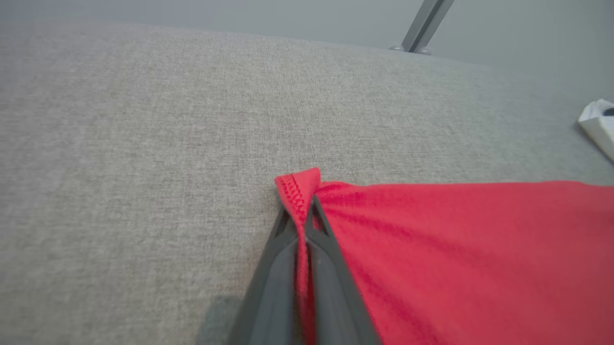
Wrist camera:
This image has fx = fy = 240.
### How far away does the surface at (409,266) sit from the point where this was shot, in centimeters?
Depth: 9.7 cm.

### Which lies at a shorter distance from the camera: the surface at (125,318) or the surface at (511,42)?
That would be the surface at (125,318).

### how far away is the surface at (154,17) from the camera in this shot
Measure in centimeters.
Roughly 38.2 cm from the viewpoint.

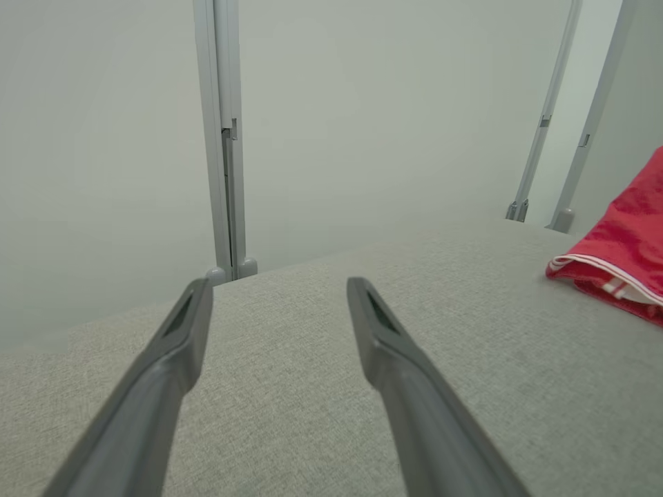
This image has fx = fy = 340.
### How far away does the surface at (408,63) sit from the point where this was shot, in centimeters?
Depth: 73.8 cm.

### Which lies at a shorter distance from the camera: the surface at (483,175) or the grey fabric tabletop near (537,386)?
That would be the grey fabric tabletop near (537,386).

### how far away is the surface at (98,76) from the camera in this shot
Measure in centimeters.
Roughly 41.7 cm from the viewpoint.

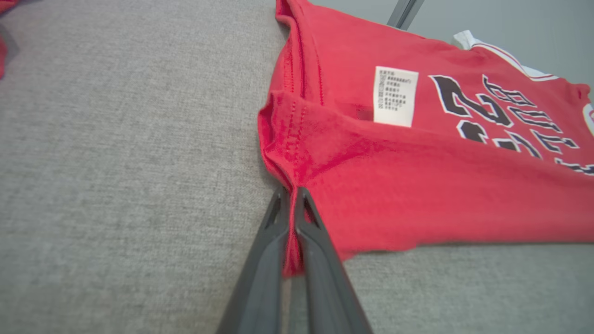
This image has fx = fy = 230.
### How far away does the surface at (485,224) sit from the point where this was shot, in centimeters?
Depth: 11.8 cm.

### how far away is the surface at (444,238) from the camera in this shot
Measure in centimeters.
Roughly 11.1 cm from the viewpoint.

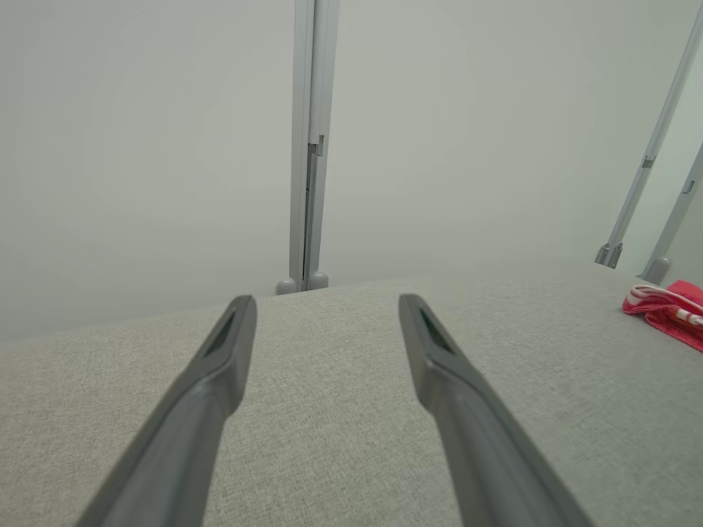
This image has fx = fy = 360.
### How far away does the surface at (117,154) sit from the point where this was shot, in centimeters?
Depth: 48.9 cm.

### how far away is the post near (308,147) from the camera in this shot
Measure in centimeters.
Roughly 63.0 cm from the viewpoint.

